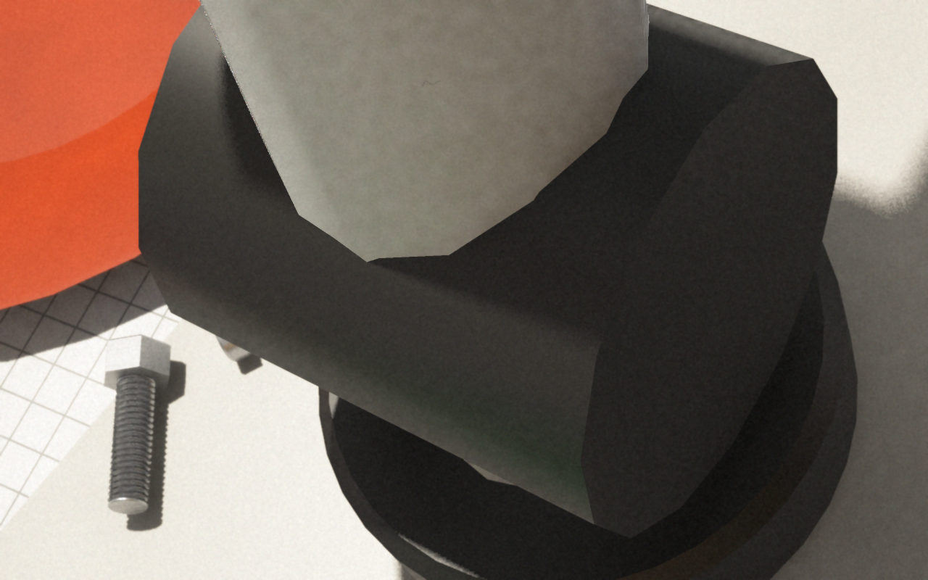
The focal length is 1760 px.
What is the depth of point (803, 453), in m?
0.354
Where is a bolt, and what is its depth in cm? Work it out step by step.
Location: (133, 414)
Edge pixels: (126, 513), (140, 334)
Size in pixels = √((140 - 126)² + (513 - 334)²) = 180 px
Physical size ≈ 4.4 cm
Depth = focal length × physical size / size in pixels = 1760 × 4.4 / 180 = 43.0 cm
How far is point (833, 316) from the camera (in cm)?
36.6
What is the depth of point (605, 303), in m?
0.269
